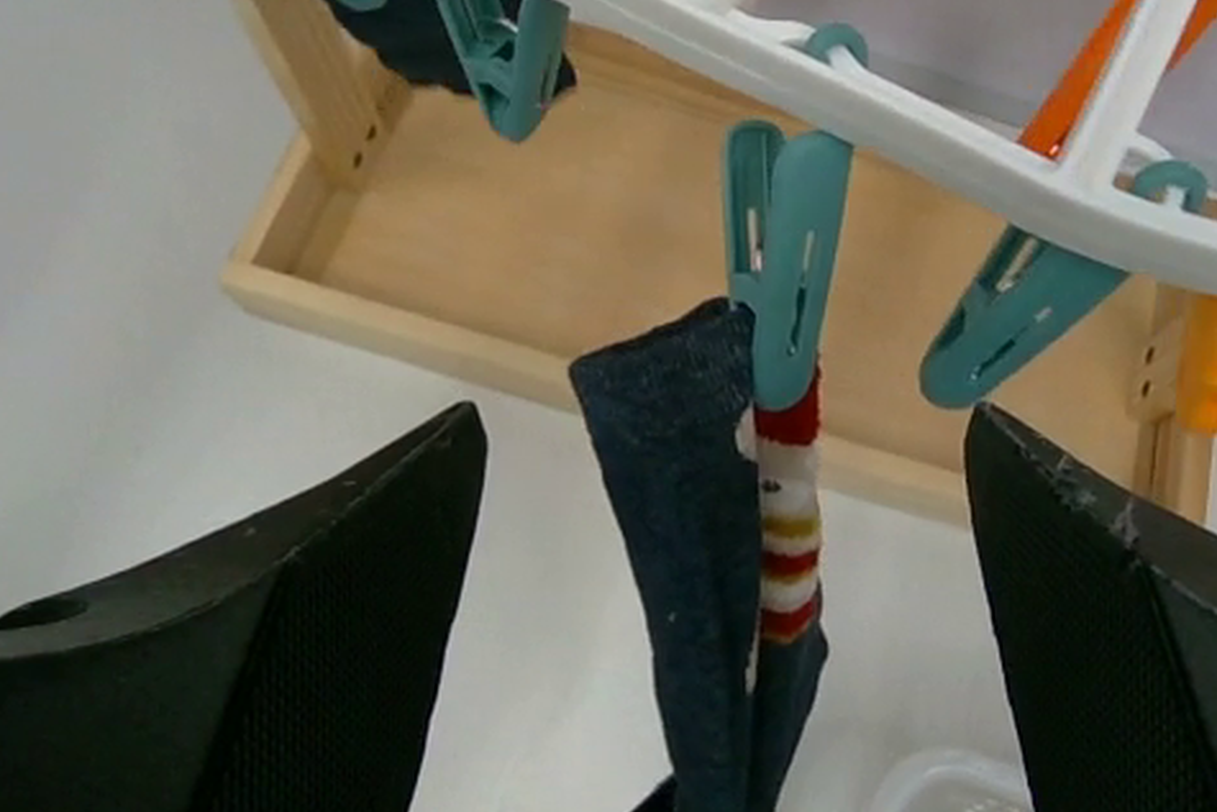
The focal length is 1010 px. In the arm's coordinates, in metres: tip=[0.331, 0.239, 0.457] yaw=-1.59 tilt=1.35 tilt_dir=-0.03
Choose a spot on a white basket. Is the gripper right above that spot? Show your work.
White basket: at (946, 810)
Where the gripper would land: (704, 500)
Error right in the image ≈ 0.130 m
Error up in the image ≈ -0.057 m
Image right, in the arm's axes = (cos(yaw), sin(yaw)) = (cos(-1.59), sin(-1.59)) = (-0.019, -1.000)
Image up, in the arm's axes = (-sin(yaw), cos(yaw)) = (1.000, -0.019)
Move = error right × image right + error up × image up = 0.130 × (-0.019, -1.000) + (-0.057) × (1.000, -0.019) = (-0.059, -0.129) m
New position = tip + move = (0.331, 0.239) + (-0.059, -0.129) = (0.272, 0.110) m
Length of the move = √((-0.059)² + (-0.129)²) = 0.142 m
Lined up (within 0.02 m)? 0.142 ≥ 0.02, so no
